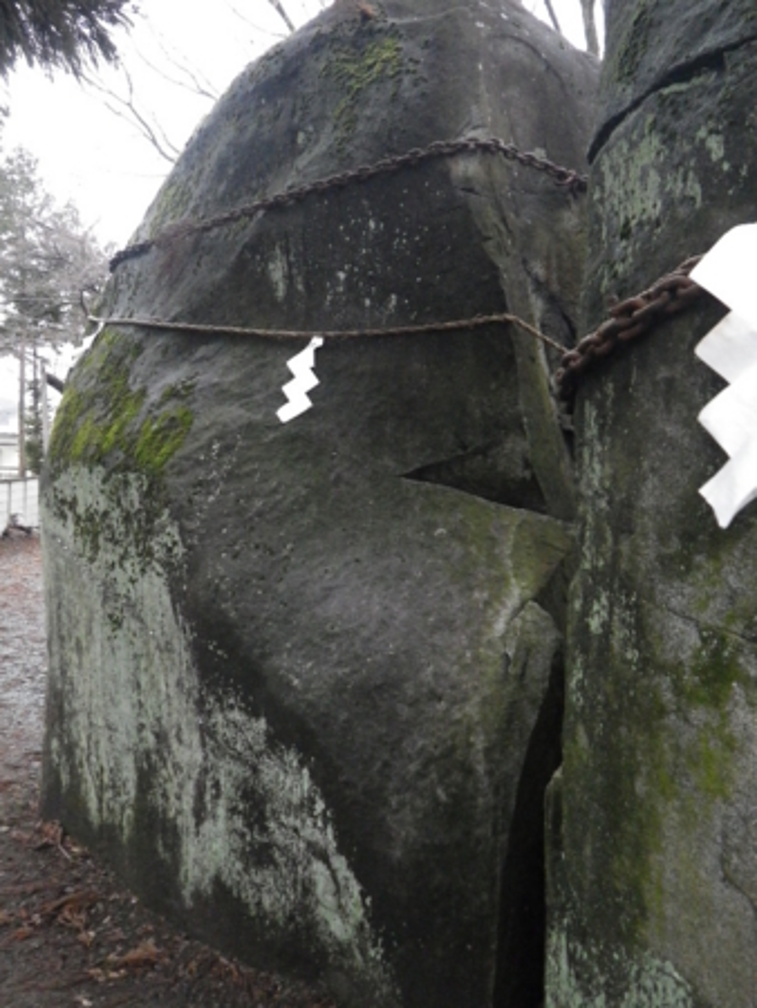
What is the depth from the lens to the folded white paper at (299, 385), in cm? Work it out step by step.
Opposite edges: (311, 339), (293, 420)
Real size across the line of sight ~ 27.4 cm
Size in pixels = sqrt((311 - 293)**2 + (420 - 339)**2) = 83 px
Focal length ~ 820 px
Distance from the camera = focal length * real size / size in pixels = 820 * 27.4 / 83 = 270.7 cm
